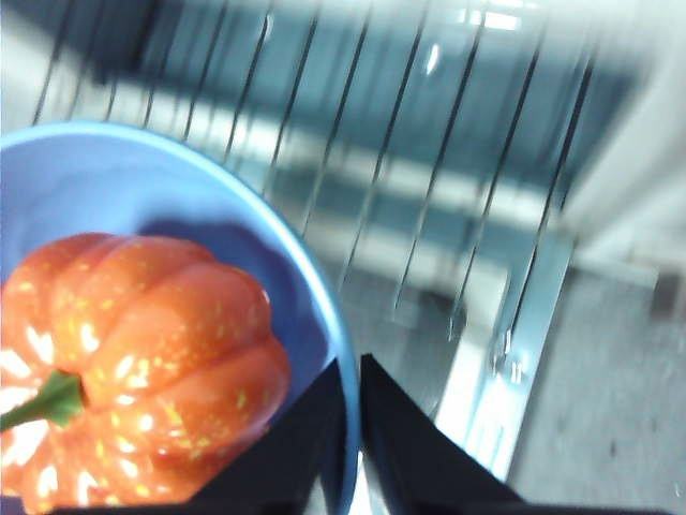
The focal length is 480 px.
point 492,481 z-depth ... 71 mm
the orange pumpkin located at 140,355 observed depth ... 111 mm
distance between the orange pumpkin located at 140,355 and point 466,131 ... 202 mm
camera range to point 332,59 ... 278 mm
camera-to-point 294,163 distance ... 278 mm
